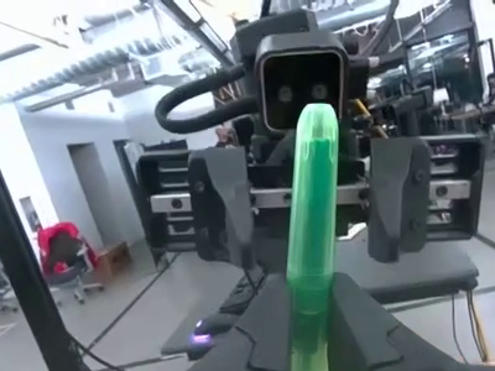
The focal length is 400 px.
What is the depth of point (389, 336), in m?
0.07
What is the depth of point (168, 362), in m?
2.92
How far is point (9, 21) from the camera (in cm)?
378.3
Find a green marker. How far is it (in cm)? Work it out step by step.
Position in the image: (312, 220)
Edge pixels: (287, 272), (331, 273)
Span in pixels = sqrt((331 - 287)**2 + (273 - 272)**2) = 44 px
Physical span ~ 1.1 cm
Depth = focal length * physical span / span in pixels = 400 * 1.1 / 44 = 10.0 cm
